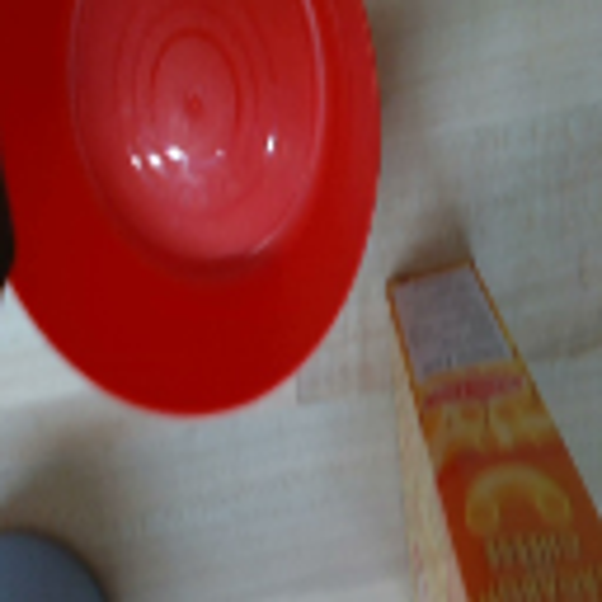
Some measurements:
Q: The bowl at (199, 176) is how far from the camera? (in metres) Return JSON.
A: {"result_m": 0.198}
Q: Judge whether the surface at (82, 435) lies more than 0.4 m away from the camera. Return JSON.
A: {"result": false}
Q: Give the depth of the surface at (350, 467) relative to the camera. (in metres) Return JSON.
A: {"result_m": 0.230}
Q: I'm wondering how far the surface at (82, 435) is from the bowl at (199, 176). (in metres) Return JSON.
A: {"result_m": 0.090}
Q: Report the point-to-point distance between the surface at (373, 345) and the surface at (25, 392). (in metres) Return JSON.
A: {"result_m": 0.130}
